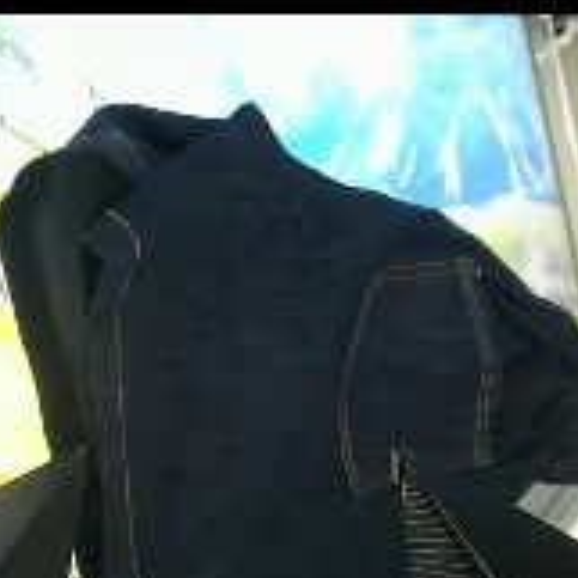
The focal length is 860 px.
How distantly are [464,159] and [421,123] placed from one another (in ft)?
0.219

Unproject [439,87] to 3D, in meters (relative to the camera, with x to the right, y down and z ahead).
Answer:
(0.114, -0.153, 0.679)

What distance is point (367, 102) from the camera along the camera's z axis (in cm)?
58.7

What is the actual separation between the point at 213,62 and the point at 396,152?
186 millimetres

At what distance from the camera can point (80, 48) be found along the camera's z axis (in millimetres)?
387

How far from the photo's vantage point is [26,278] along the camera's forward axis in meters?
0.329

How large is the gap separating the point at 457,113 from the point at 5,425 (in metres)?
0.486

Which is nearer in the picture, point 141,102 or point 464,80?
point 141,102

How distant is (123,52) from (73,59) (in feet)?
0.109

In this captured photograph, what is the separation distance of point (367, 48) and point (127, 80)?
239 mm

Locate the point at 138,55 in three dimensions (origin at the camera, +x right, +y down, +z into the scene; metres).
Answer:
(-0.073, -0.113, 0.417)

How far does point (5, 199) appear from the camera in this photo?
1.084 feet

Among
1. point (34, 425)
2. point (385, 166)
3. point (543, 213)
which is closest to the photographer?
point (34, 425)

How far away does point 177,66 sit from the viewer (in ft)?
1.441

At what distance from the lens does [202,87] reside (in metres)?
0.451

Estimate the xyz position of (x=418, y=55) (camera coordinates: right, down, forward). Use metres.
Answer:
(0.095, -0.173, 0.659)

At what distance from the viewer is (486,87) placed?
2.473 feet

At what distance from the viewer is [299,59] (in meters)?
0.530

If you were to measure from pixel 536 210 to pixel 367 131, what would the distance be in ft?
0.921

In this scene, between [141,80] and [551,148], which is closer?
[141,80]

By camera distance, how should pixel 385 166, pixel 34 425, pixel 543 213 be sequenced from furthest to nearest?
pixel 543 213 → pixel 385 166 → pixel 34 425

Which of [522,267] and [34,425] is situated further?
[522,267]

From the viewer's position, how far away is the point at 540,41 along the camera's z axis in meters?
0.880
